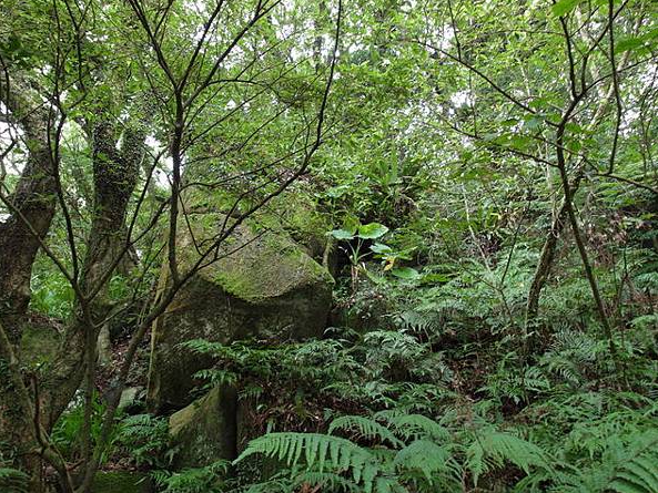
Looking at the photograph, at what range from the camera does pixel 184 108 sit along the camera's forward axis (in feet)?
5.77

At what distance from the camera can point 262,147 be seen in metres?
2.13

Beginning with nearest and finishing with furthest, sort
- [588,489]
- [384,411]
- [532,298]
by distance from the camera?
[588,489], [384,411], [532,298]

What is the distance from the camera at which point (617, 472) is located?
1.45 metres

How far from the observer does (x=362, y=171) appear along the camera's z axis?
98.5 inches

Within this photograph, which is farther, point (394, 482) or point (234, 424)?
point (234, 424)

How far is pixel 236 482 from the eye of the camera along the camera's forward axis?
10.0 ft

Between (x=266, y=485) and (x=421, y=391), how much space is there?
1507mm

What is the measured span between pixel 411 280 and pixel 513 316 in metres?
1.53

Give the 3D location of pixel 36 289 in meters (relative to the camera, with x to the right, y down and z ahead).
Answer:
(-4.82, 0.71, 6.53)

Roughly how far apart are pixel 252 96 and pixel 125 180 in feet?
4.86

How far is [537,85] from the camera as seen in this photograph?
14.7ft

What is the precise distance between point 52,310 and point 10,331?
3.23 meters

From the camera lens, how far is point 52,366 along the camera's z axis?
296 cm

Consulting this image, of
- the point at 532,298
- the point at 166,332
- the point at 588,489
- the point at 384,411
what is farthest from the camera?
the point at 166,332

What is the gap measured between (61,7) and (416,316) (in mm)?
3741

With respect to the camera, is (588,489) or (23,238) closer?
(588,489)

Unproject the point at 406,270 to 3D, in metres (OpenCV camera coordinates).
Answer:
(1.01, 0.32, 5.17)

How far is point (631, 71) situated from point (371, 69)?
2.03 m

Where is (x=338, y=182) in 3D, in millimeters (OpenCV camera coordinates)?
(66, -426, 2632)

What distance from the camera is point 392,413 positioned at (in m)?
2.63

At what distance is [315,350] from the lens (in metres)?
3.66

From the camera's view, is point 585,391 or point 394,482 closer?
point 394,482
